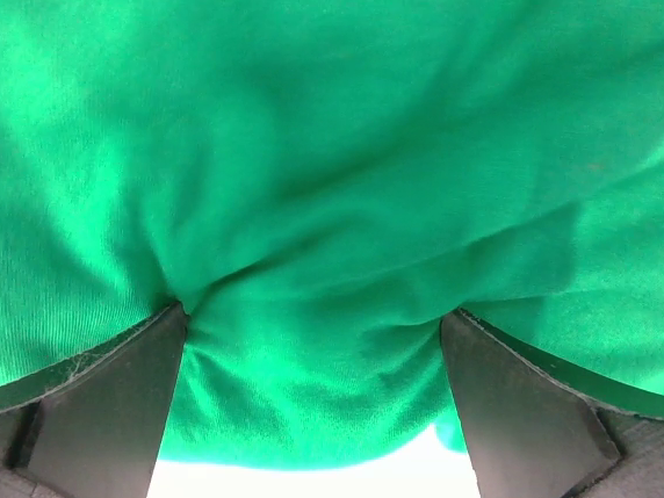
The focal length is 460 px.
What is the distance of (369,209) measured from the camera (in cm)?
14.7

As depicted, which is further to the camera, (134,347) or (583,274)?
(583,274)

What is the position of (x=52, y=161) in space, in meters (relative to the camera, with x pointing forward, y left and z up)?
(0.143, 0.091, 0.028)

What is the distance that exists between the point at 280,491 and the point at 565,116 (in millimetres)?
181

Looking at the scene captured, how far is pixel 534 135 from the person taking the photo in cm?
14.4

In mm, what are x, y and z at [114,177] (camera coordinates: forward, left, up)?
(146, 71, 24)

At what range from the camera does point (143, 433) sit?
11.3 centimetres

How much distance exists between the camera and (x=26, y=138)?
5.53 inches

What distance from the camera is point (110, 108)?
14.0 cm

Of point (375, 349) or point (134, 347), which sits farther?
point (375, 349)

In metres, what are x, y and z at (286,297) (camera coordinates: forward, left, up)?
(0.155, 0.016, -0.017)

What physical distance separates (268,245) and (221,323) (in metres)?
0.03

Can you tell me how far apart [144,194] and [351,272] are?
0.07 metres

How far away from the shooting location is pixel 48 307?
145 millimetres

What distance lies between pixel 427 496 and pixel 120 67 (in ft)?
0.68

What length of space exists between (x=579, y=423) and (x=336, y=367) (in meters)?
0.10

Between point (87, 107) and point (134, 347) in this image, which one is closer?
point (134, 347)

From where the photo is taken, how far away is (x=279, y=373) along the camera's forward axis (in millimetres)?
157

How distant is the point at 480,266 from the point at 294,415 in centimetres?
7.9

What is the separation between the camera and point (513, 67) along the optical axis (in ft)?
0.46

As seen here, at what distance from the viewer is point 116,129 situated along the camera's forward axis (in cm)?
14.3
